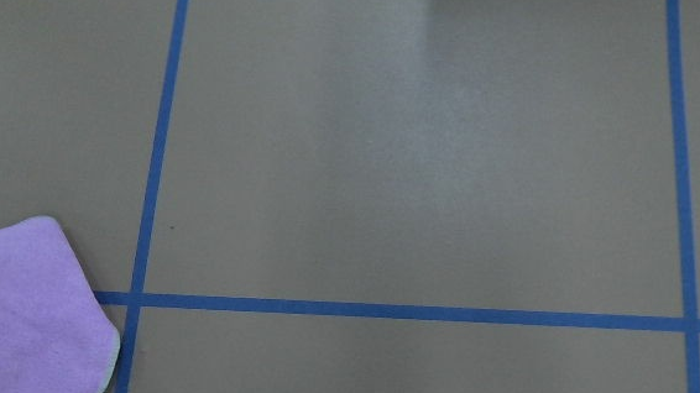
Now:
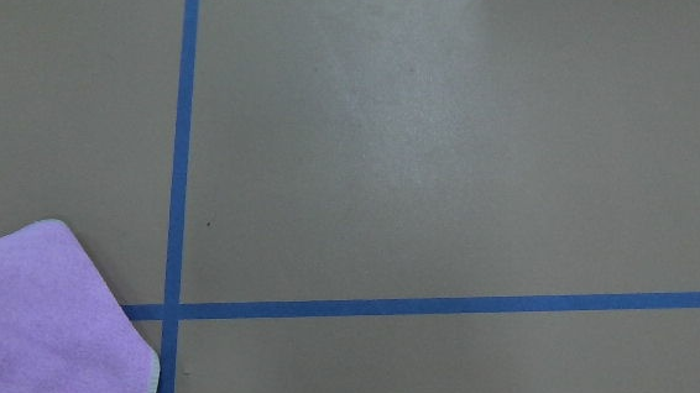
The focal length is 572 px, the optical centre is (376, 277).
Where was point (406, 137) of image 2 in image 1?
[347, 161]
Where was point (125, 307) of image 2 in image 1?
[97, 292]
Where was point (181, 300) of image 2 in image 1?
[144, 290]
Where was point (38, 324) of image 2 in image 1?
[22, 302]
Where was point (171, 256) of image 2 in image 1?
[139, 252]
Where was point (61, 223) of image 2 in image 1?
[51, 219]
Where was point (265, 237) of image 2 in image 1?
[218, 241]
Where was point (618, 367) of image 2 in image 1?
[511, 374]
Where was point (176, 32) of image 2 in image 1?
[161, 60]
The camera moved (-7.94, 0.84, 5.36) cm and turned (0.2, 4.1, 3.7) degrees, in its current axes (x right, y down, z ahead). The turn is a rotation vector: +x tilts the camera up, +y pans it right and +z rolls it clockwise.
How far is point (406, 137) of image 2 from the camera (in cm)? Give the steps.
Match in image 1: (347, 161)
Lens distortion: small
Without the rotation = (347, 161) rotated by (-0.2, -4.1, -3.7) degrees = (298, 166)
Disparity in x = 298 - 406 = -108 px
Pixels from centre = 298 - 376 = -78 px
Depth = (focal length × move right - pixels from centre × move ahead) / disparity = (572 × (-7.94) - (-78) × 5.36) / (-108) = (-4541.68 - (-418.08)) / (-108) = -4123.6 / (-108) = 38.2 cm
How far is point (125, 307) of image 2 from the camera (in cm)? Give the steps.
Match in image 1: (97, 292)
Lens distortion: small
Without the rotation = (97, 292) rotated by (-0.2, -4.1, -3.7) degrees = (46, 315)
Disparity in x = 46 - 125 = -79 px
Pixels from centre = 46 - 376 = -330 px
Depth = (focal length × move right - pixels from centre × move ahead) / disparity = (572 × (-7.94) - (-330) × 5.36) / (-79) = (-4541.68 - (-1768.8)) / (-79) = -2772.88 / (-79) = 35.1 cm
